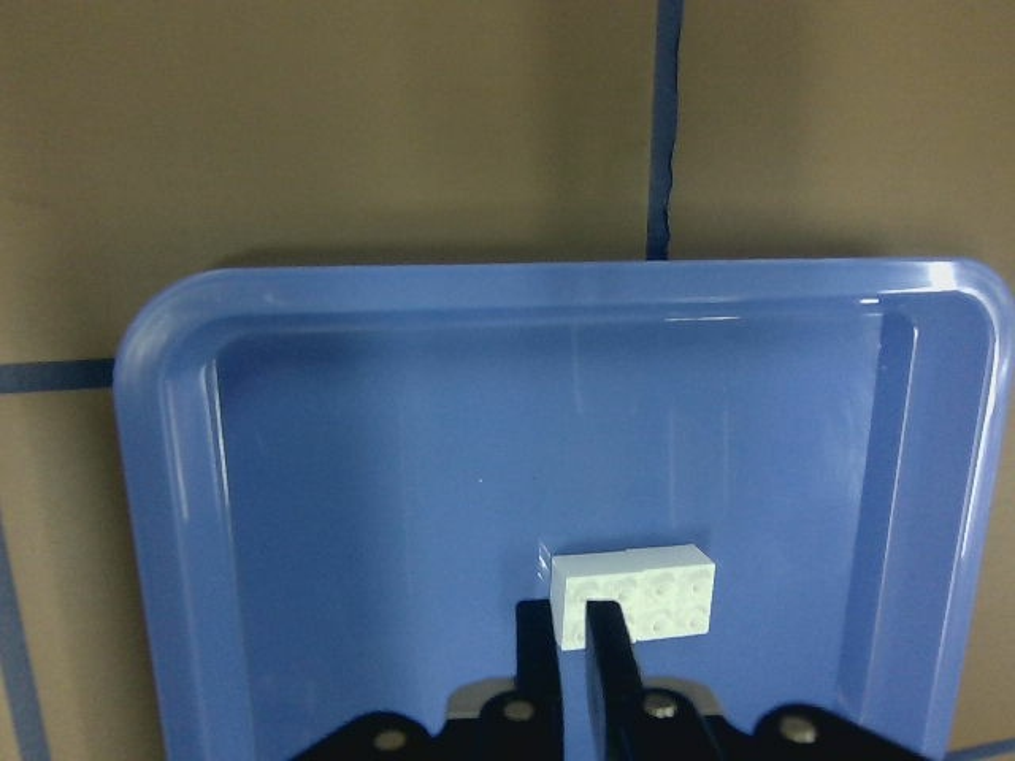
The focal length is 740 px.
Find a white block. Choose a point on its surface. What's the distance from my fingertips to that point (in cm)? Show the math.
Where the fingertips would meet: at (568, 647), depth ≈ 16.0 cm
White block: at (660, 585), depth ≈ 29.7 cm
Ahead = object depth - fingertip depth = 29.7 - 16.0 = 13.7 cm
Right of the fingertips ≈ 4.8 cm
Down from the fingertips ≈ 2.4 cm
Total distance = √(ahead² + right² + down²) = √(13.7² + 4.8² + 2.4²) = 14.7 cm
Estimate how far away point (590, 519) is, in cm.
30.5
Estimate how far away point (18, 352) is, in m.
0.240
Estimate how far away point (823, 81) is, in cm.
28.4
